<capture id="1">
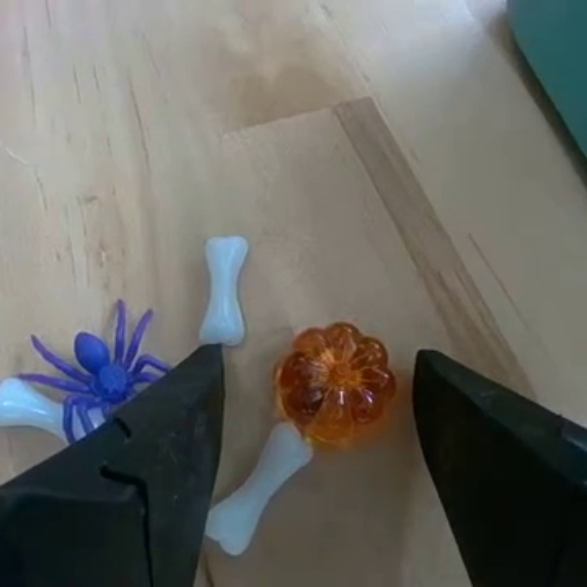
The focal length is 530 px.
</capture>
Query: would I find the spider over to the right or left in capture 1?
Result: left
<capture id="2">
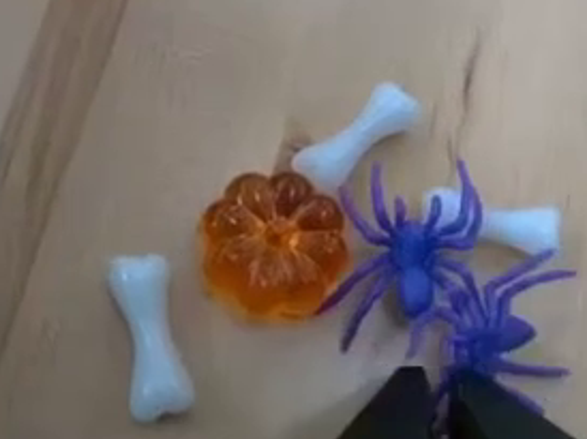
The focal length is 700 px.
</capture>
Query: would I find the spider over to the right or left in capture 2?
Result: right
